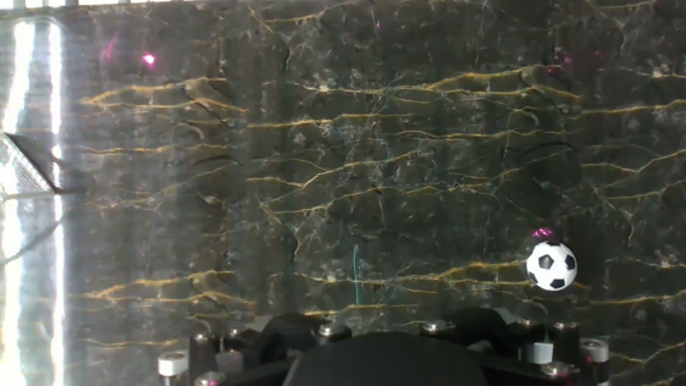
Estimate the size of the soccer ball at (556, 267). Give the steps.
True size ≈ 3.3 cm
Endpoints: (531, 255), (574, 277)
Size in pixels = √((574 − 531)² + (277 − 255)²) = 48 px
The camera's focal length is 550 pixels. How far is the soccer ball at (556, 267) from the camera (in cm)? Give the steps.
Depth = focal length × true size ÷ size in pixels = 550 × 3.3 ÷ 48 = 37.8 cm
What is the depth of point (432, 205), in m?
0.427
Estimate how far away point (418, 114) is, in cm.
42.7
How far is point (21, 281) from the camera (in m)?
0.421
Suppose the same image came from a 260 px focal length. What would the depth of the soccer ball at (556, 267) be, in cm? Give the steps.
Depth = focal length × true size ÷ size in pixels = 260 × 3.3 ÷ 48 = 17.9 cm
